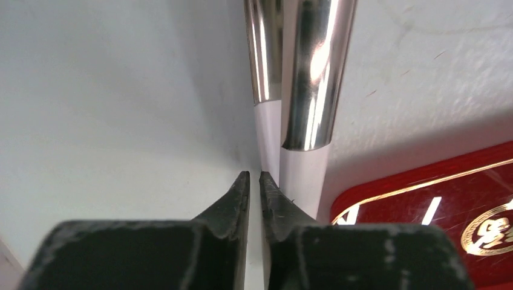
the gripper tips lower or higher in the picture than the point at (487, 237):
Higher.
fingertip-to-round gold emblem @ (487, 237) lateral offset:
17 centimeters right.
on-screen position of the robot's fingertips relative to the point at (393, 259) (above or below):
Above.
